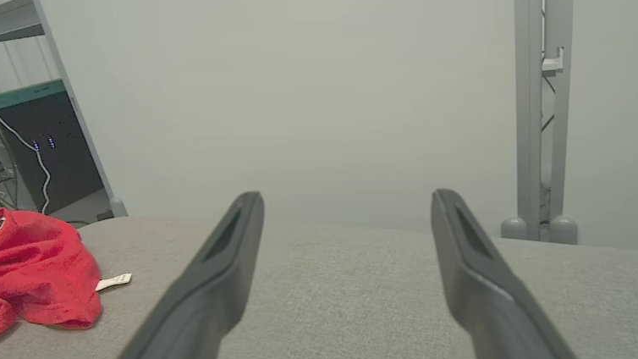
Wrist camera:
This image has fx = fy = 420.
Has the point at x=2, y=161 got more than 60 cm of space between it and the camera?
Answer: yes
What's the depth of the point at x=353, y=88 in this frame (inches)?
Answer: 27.1
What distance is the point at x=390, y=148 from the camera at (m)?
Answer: 0.700
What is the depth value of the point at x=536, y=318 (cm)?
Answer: 6.8
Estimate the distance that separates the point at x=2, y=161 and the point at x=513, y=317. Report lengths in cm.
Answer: 178.2
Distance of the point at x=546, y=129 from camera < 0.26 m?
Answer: no
